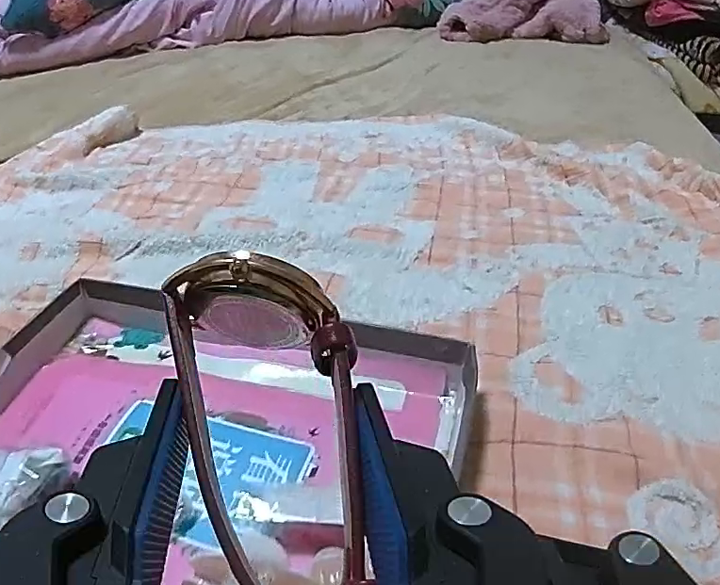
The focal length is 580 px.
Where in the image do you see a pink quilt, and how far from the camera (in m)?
(179, 6), 1.347 m

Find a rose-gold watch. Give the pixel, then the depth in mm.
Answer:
(250, 298), 118 mm

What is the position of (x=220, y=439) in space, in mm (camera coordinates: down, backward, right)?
(89, -333, -82)

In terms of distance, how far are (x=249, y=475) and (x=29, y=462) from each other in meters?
0.125

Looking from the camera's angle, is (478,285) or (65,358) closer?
(65,358)

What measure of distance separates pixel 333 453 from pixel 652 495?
0.191 meters

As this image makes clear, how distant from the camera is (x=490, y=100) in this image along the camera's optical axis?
34.80 inches

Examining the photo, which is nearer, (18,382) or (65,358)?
(18,382)

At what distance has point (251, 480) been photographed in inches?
12.15

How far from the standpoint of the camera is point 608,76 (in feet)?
3.317

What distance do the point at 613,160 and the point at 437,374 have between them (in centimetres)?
45.2

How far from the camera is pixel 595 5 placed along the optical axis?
1247 millimetres

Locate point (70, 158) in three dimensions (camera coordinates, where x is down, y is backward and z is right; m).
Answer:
(-0.187, -0.722, -0.402)

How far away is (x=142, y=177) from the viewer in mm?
665

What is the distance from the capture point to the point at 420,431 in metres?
0.345

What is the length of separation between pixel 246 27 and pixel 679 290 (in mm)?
1273

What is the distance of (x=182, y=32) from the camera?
1389 millimetres

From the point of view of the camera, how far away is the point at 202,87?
1040 mm

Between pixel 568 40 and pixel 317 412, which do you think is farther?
pixel 568 40
